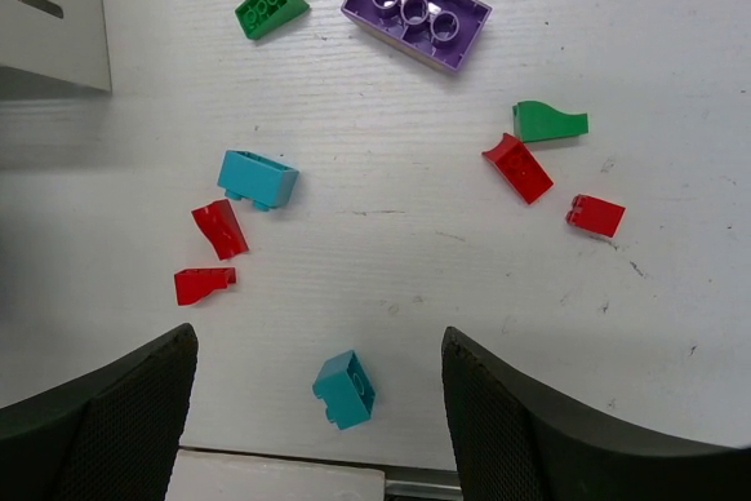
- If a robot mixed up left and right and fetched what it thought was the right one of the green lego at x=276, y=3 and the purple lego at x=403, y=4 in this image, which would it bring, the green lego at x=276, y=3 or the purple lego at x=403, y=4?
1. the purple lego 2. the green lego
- 2.
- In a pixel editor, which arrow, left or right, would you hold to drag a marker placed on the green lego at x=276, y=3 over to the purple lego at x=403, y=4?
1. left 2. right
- 2.
